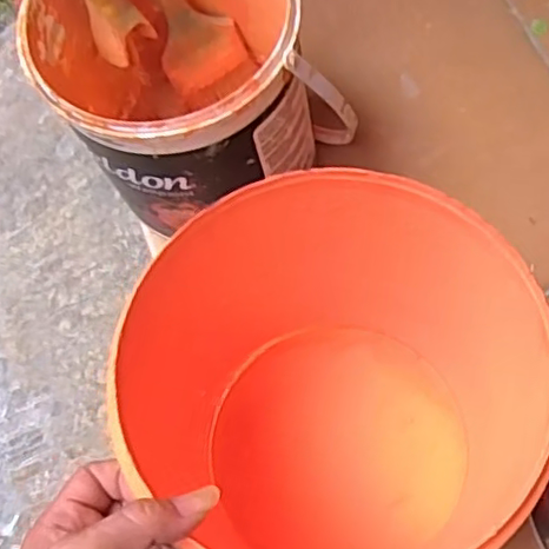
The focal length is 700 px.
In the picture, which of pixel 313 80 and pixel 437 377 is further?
pixel 437 377

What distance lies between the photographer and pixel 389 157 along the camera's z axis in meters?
0.612

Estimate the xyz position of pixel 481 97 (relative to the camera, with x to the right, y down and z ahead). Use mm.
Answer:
(190, -163, 629)

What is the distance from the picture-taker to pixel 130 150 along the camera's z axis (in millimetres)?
465

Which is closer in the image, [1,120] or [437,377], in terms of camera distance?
[437,377]

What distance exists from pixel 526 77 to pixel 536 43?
42 mm

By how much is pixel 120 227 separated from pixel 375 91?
0.259 meters

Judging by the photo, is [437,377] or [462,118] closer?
[437,377]

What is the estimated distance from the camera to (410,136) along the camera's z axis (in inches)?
24.41

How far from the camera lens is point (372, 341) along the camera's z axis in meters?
0.544

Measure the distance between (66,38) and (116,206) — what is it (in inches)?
6.04

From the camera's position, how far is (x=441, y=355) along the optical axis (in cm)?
53.0

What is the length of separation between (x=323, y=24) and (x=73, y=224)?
0.977ft

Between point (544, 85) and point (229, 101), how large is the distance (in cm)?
34.0

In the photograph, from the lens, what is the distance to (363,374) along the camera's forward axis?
0.532 metres

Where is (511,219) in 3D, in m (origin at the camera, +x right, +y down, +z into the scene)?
(0.201, -0.047, 0.578)

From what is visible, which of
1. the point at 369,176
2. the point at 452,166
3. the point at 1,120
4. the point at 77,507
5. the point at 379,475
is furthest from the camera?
the point at 1,120

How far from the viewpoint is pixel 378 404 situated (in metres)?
0.521

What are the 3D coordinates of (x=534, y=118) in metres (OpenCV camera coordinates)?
(0.234, -0.141, 0.613)

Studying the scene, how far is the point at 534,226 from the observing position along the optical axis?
57.3cm

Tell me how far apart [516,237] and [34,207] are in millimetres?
442

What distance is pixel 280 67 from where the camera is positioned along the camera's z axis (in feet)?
1.459

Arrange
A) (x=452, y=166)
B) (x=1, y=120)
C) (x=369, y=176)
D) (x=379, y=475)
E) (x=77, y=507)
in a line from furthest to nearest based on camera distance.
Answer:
(x=1, y=120) > (x=452, y=166) > (x=379, y=475) > (x=369, y=176) > (x=77, y=507)
